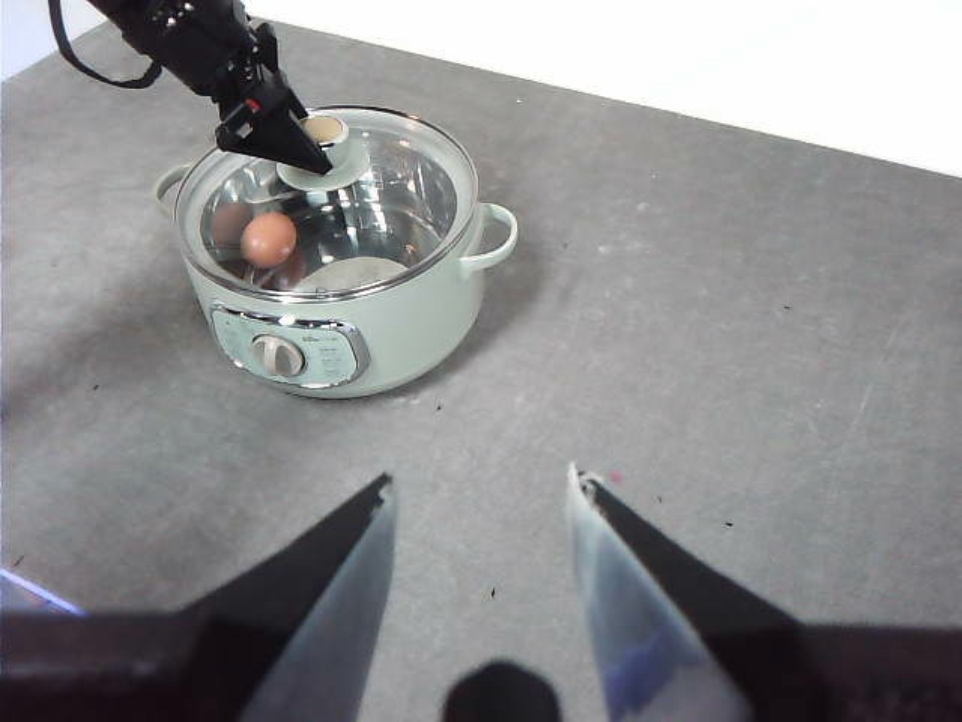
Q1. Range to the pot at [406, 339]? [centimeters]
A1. 52.2 cm

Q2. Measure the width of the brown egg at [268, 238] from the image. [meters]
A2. 0.046 m

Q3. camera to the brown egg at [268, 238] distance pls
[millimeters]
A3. 585 mm

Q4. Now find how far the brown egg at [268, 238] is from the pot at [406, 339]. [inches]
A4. 6.6 in

